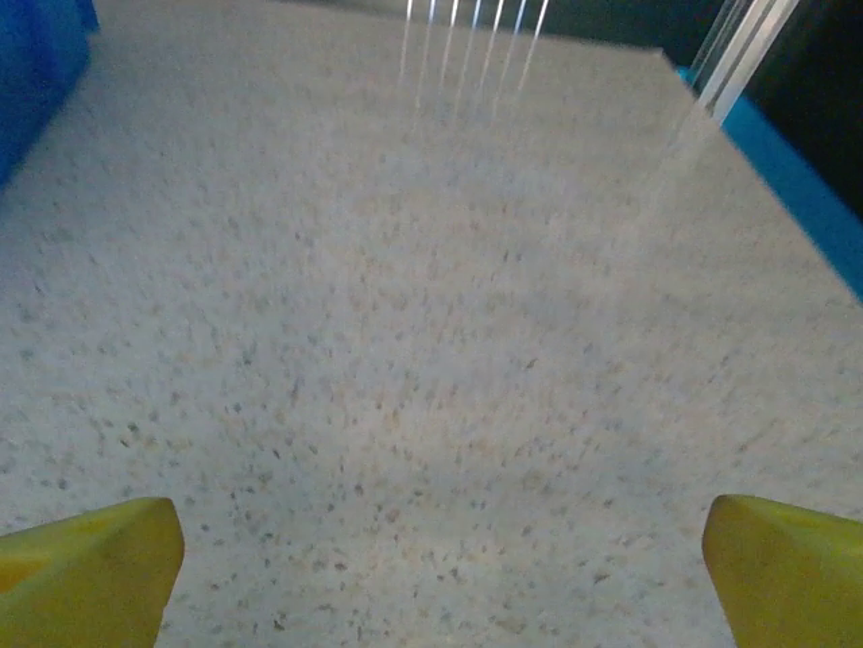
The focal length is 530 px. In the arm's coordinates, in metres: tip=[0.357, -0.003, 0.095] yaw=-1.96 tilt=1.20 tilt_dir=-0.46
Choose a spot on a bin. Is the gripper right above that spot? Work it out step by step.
Bin: at (34, 68)
Going straight down, the gripper lands at: (394, 628)
Offset right in the image: about -0.184 m
Offset up in the image: about 0.220 m
Image right, in the arm's axes = (cos(yaw), sin(yaw)) = (cos(-1.96), sin(-1.96)) = (-0.379, -0.925)
Image up, in the arm's axes = (-sin(yaw), cos(yaw)) = (0.925, -0.379)
Move = offset right * image right + offset up * image up = -0.184 * (-0.379, -0.925) + 0.220 * (0.925, -0.379) = (0.273, 0.087) m
Goal = tip + move = (0.357, -0.003) + (0.273, 0.087) = (0.630, 0.084) m
Distance to move = sqrt(0.273^2 + 0.087^2) = 0.287 m
Lined up (within 0.02 m)? 0.287 >= 0.02, so no
